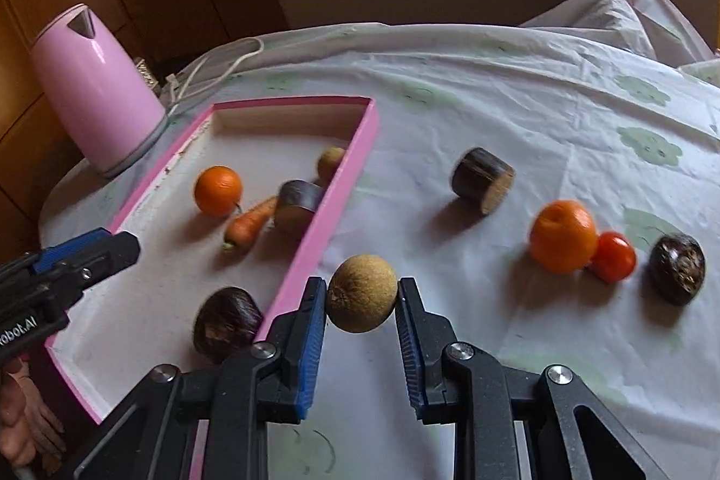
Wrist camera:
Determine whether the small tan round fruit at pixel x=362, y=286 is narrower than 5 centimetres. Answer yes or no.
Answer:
yes
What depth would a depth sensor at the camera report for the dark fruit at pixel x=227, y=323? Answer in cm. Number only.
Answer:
15.3
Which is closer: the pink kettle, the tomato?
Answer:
tomato
